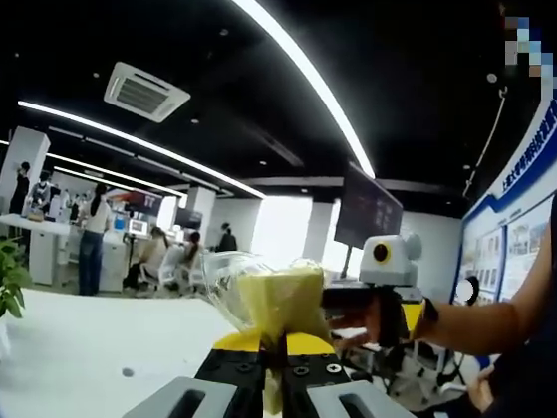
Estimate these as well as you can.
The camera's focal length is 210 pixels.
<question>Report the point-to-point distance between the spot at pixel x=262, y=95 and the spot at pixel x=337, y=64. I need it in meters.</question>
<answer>0.99 m.</answer>
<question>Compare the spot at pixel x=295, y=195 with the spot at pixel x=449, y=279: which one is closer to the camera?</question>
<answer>The spot at pixel x=449, y=279.</answer>
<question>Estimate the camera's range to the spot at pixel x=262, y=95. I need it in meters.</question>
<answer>2.21 m.</answer>
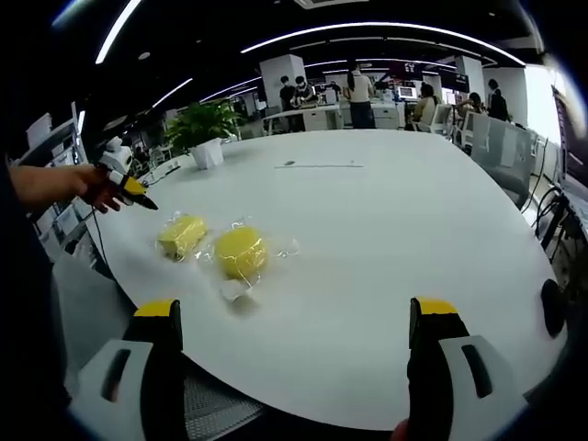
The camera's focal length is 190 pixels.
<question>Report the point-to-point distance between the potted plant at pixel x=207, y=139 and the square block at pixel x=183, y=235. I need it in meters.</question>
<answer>0.62 m.</answer>
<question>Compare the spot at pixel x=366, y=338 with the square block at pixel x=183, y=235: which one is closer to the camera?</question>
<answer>The spot at pixel x=366, y=338.</answer>
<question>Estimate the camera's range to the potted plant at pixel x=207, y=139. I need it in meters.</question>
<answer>0.77 m.</answer>
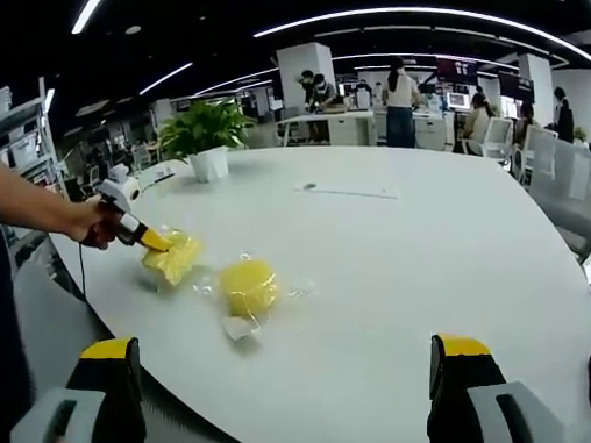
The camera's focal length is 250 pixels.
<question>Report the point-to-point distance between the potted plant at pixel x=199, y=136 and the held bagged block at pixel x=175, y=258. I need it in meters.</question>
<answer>0.54 m.</answer>
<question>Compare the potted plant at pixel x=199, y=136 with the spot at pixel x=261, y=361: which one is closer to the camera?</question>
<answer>The spot at pixel x=261, y=361.</answer>
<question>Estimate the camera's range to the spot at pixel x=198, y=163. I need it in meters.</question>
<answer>0.89 m.</answer>
